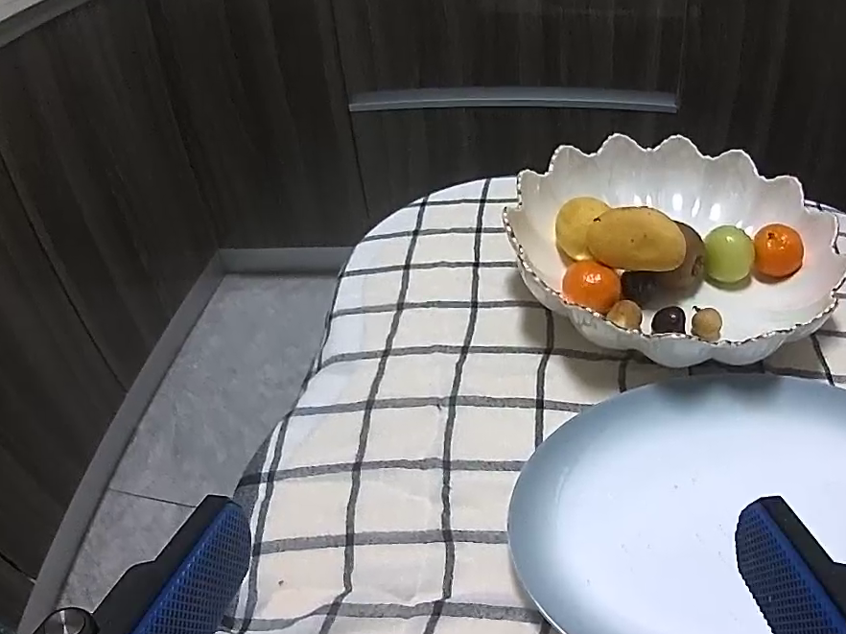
### Please state how far the white scalloped bowl at pixel (699,190) has to travel left/right, up/down and forward/back, in directions relative to the camera, to get to the mango at pixel (635,238). I need it in centimetres.
left by 9.9 centimetres / down by 7.1 centimetres / back by 12.1 centimetres

### The mango narrower than 2 centimetres? Answer yes or no.
no

